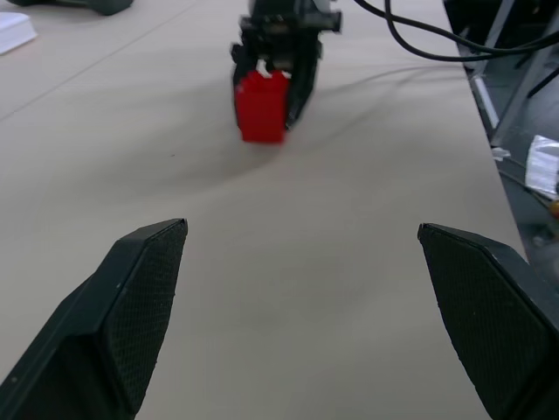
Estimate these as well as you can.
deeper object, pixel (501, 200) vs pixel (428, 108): Pixel (428, 108)
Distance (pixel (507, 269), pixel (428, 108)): 27.6 cm
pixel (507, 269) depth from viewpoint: 6.9 cm
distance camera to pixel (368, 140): 27.0 cm
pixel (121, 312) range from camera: 6.2 cm
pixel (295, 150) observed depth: 26.1 cm
